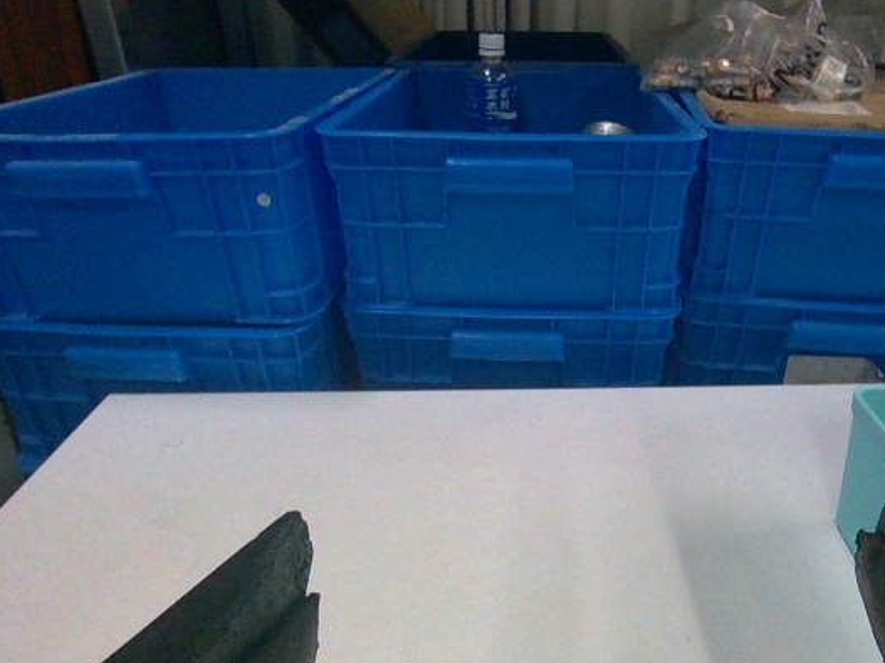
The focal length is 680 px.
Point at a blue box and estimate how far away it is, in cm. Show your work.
Pixel: (546, 215)
Endpoints: (338, 187), (687, 187)
Size in the image = 687 - 338 = 349 px
Actual size ≈ 29.0 cm
Depth = focal length · actual size / size in the image = 680 · 29.0 / 349 = 56.5 cm
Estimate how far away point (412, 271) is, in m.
0.60
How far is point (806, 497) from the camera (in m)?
0.48
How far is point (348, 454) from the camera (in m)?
0.52
